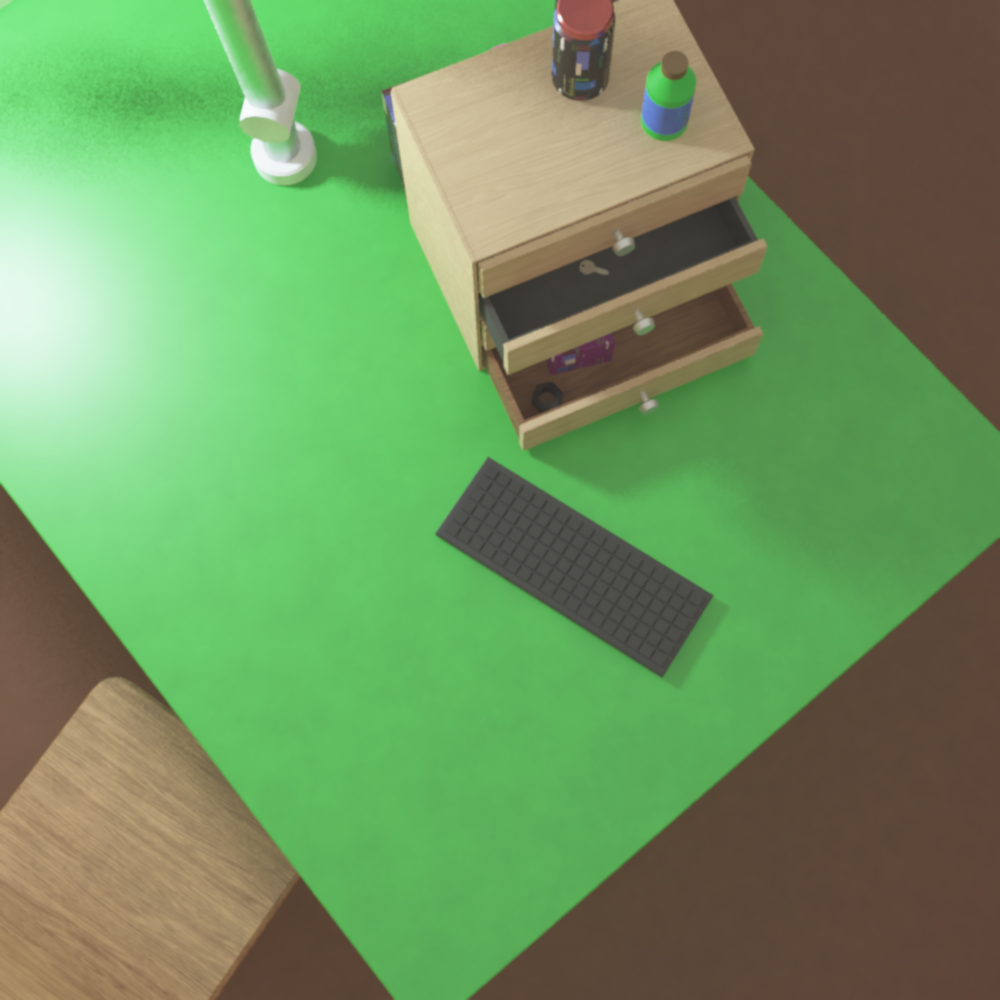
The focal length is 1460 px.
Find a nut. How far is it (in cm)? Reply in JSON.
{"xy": [546, 389], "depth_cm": 201.3}
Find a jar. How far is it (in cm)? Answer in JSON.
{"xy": [582, 47], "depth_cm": 165.8}
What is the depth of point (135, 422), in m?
2.027
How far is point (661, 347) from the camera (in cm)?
204.1
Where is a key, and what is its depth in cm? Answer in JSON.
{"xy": [591, 268], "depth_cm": 188.7}
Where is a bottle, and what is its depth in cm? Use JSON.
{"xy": [668, 97], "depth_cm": 166.9}
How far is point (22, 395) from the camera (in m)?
2.040
